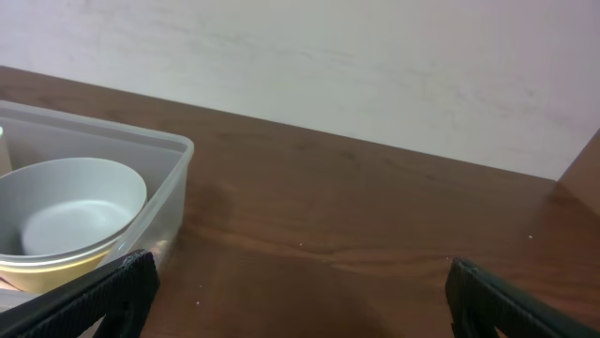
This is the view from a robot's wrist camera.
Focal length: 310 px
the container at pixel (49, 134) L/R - Left
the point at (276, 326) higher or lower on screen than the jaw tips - Lower
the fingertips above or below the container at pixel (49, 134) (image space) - Below
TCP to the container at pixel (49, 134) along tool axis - 200 mm
